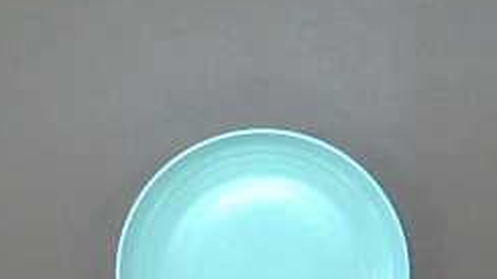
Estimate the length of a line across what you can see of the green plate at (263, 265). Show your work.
Physical span ≈ 19.6 cm
Opposite edges: (117, 273), (408, 273)
Span in the image = 408 - 117 = 291 px
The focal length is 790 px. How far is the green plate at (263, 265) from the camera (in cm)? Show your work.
Distance = focal length * physical span / span in the image = 790 * 19.6 / 291 = 53.2 cm
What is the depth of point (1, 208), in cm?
55.7
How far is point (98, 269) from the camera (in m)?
0.559
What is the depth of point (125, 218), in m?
0.555
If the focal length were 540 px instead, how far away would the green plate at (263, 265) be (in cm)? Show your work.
Distance = focal length * physical span / span in the image = 540 * 19.6 / 291 = 36.4 cm
